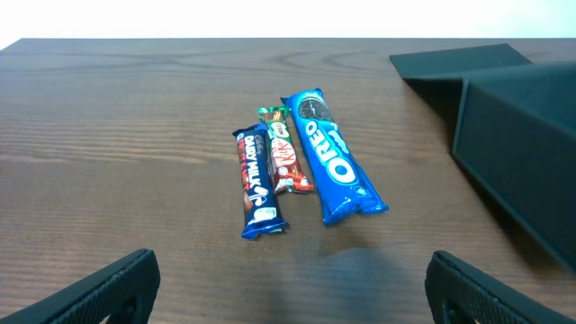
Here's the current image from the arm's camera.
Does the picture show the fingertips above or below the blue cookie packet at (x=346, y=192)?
below
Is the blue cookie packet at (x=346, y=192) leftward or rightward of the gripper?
right
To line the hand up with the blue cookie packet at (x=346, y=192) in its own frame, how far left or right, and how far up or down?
right: 2.0 inches; down: 2.5 inches
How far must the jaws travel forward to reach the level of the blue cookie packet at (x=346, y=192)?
around 5.7 inches
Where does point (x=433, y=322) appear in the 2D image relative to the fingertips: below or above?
below
